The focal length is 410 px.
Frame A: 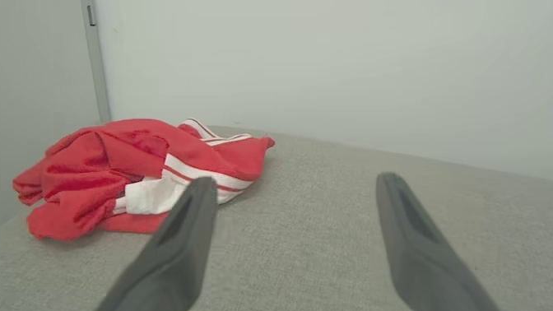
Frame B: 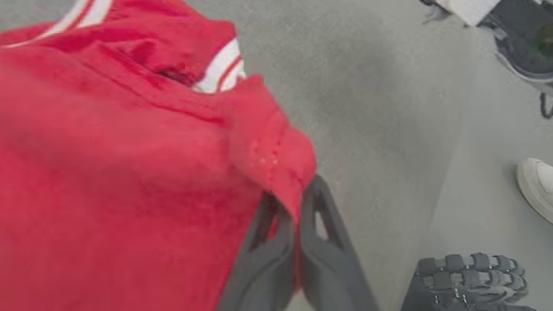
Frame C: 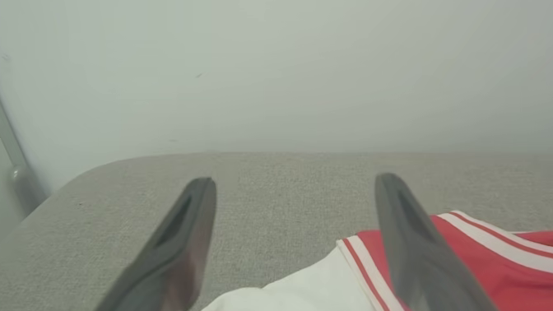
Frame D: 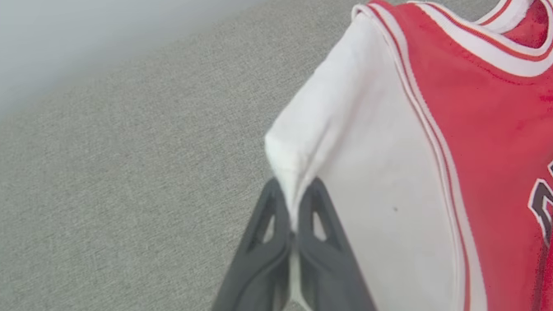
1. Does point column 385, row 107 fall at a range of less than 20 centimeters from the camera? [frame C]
No.
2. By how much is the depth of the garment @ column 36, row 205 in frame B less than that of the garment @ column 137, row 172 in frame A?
18.5 centimeters.
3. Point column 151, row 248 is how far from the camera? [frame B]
18.8 centimeters.
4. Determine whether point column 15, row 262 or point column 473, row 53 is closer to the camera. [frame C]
Point column 15, row 262.
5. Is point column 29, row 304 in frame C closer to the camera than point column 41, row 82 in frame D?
Yes.
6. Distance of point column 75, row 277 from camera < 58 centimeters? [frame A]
Yes.
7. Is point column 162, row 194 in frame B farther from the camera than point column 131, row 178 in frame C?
No.
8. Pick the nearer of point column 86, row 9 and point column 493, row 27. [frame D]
Point column 493, row 27.
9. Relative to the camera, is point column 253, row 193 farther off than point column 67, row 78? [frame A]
No.
